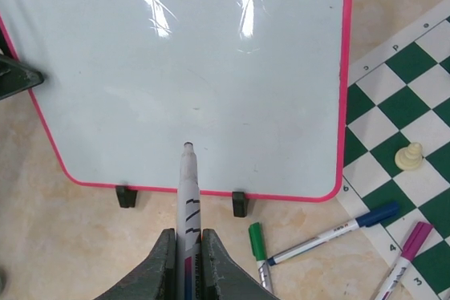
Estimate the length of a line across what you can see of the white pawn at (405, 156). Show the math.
Actual span ≈ 2.5 cm
Opposite edges: (395, 156), (422, 156)
Span in the image = 422 − 395 = 27 px
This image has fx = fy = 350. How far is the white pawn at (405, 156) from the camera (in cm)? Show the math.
Distance from the camera = focal length × actual span ÷ span in the image = 350 × 2.5 ÷ 27 = 32.4 cm
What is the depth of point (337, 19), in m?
0.259
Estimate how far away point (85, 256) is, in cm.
46.9
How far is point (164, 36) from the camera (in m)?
0.320
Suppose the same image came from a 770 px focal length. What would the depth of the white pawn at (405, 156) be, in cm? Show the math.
Distance from the camera = focal length × actual span ÷ span in the image = 770 × 2.5 ÷ 27 = 71.3 cm
